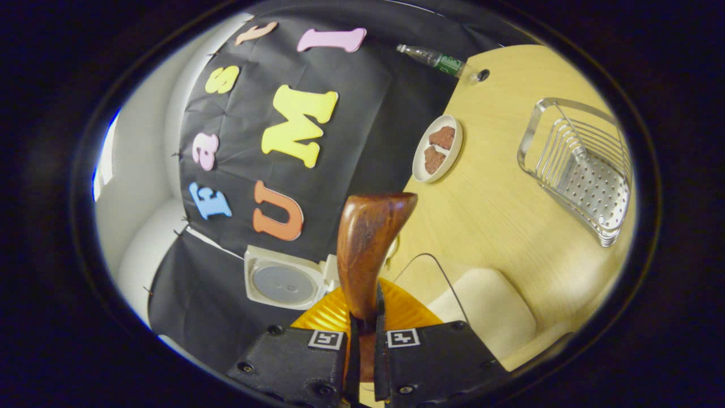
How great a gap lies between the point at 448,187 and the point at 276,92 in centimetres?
80.1

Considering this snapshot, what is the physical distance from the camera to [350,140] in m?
0.671

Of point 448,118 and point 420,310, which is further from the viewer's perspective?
point 448,118

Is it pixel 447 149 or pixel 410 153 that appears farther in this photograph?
pixel 410 153

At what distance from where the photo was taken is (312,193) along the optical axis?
0.788m

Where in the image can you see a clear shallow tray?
[447, 283]

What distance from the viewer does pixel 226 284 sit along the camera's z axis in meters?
0.831

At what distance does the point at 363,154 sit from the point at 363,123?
140mm

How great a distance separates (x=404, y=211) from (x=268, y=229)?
946mm

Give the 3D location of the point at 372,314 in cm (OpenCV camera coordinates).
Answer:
(0.5, 7.2, 9.1)

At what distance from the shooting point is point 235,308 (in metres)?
0.738

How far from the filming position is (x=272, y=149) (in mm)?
709

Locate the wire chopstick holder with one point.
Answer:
(584, 170)

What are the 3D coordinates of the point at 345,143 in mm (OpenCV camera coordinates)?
(-73, -294, 680)

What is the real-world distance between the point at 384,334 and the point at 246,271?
1.761 feet

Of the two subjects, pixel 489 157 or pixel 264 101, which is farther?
pixel 264 101

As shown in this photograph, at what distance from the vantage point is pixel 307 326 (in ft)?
0.242

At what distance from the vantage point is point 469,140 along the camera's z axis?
12.86 inches

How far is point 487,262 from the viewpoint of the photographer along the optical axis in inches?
7.86
